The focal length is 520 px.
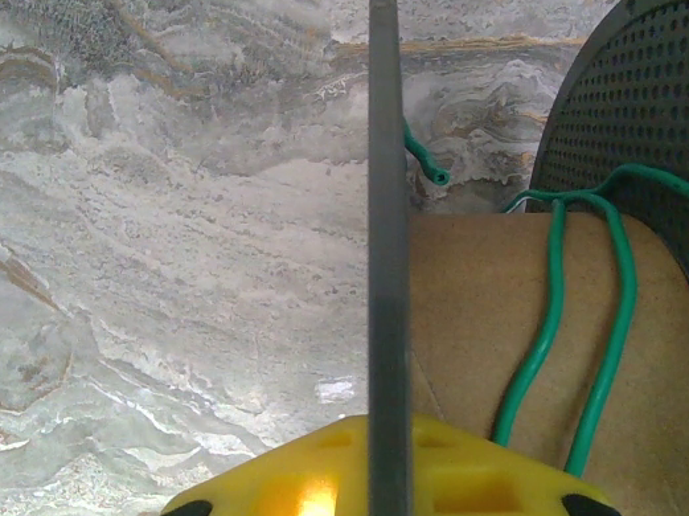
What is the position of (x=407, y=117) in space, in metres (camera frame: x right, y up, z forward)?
(0.027, 0.059, 0.216)

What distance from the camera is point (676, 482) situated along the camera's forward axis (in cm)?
11.0

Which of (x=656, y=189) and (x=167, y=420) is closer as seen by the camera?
(x=656, y=189)

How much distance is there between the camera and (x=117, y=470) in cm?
26.9

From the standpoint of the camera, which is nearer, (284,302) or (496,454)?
(496,454)

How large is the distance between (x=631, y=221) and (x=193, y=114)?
17.3 cm

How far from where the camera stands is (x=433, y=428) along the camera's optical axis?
82 mm

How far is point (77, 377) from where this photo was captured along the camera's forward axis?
10.09 inches

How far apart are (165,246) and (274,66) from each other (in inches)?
3.64

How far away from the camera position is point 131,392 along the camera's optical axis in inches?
10.11

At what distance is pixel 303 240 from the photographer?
0.762 feet

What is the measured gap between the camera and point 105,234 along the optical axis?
0.237m

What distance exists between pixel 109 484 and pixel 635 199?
27.4cm

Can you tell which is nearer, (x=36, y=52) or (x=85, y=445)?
(x=36, y=52)

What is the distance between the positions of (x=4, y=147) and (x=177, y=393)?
13.4cm

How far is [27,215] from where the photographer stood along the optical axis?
9.31 inches

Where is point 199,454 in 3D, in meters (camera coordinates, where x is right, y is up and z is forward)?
(-0.072, -0.098, 0.264)

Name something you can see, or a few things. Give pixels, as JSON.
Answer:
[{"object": "black spool", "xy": [388, 129]}]
